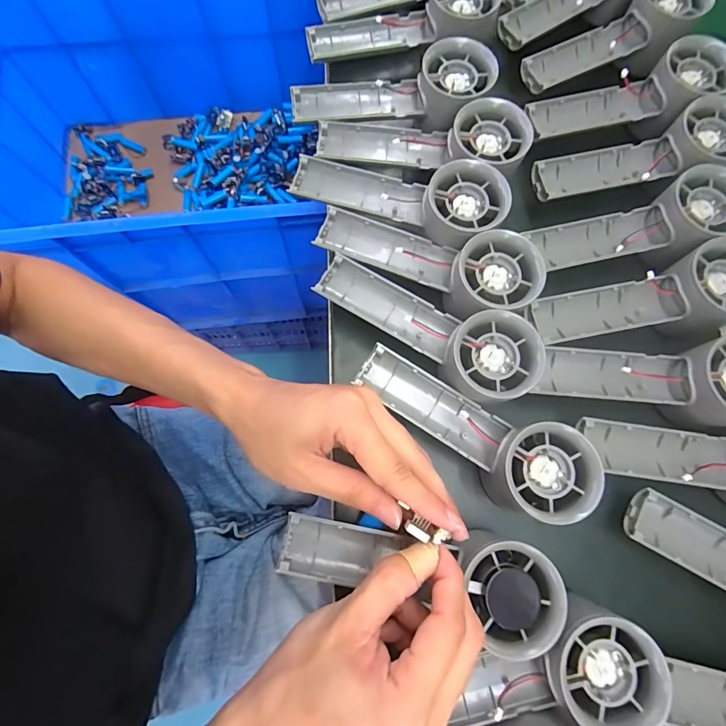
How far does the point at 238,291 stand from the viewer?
642 millimetres

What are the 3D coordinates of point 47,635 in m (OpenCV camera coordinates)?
(-0.196, 0.169, 0.253)

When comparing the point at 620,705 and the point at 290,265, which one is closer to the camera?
the point at 620,705

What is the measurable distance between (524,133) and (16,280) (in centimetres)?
38.4

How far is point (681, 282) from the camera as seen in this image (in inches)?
11.26

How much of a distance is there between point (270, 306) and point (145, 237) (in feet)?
0.88

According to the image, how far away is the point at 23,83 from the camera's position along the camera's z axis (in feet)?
2.31

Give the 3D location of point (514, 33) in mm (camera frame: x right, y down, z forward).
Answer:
(136, -295, 365)

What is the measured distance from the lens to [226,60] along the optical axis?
72.4cm

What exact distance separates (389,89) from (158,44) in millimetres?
599

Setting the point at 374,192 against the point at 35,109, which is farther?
the point at 35,109

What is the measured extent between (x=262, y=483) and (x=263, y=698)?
24.8 centimetres

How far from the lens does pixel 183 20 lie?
0.66 meters

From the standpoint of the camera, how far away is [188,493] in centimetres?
39.8

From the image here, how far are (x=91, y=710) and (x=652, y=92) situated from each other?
61.4cm

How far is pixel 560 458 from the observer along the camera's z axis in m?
0.25

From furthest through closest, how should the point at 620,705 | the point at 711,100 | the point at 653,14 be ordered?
1. the point at 653,14
2. the point at 711,100
3. the point at 620,705

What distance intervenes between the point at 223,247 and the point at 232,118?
0.45 meters

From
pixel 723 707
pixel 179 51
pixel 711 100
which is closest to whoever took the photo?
pixel 723 707

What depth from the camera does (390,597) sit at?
0.657 feet

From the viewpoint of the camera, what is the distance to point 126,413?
1.440 ft

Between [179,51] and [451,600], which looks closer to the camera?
[451,600]

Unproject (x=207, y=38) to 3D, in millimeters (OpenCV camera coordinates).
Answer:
(-262, -547, 686)
